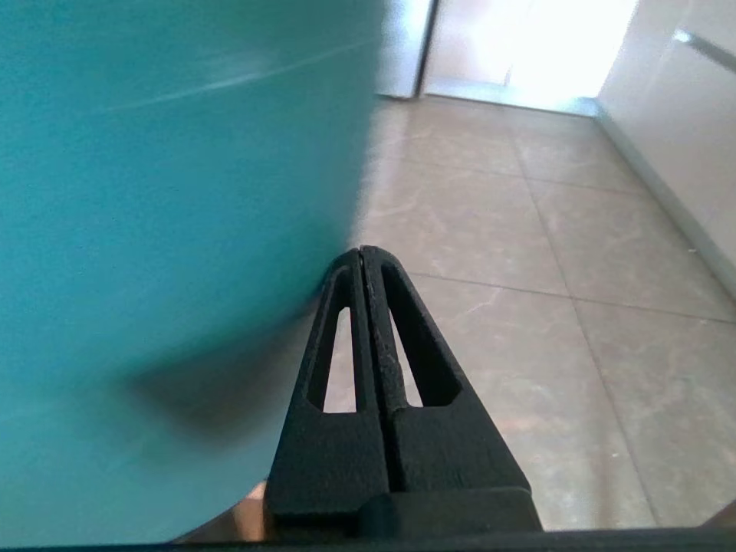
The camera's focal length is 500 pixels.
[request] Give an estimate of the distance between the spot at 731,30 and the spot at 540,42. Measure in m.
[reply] About 0.72 metres.
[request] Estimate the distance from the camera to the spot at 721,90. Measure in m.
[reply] That's 1.39 metres.
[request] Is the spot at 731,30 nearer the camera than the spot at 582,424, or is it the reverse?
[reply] Going with the spot at 582,424.
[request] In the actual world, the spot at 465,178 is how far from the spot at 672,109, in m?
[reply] They're about 0.65 metres apart.
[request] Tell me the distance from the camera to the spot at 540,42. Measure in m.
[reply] About 2.00 metres.
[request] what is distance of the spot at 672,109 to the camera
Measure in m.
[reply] Close to 1.60 metres.
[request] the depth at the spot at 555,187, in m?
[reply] Around 1.66 metres.
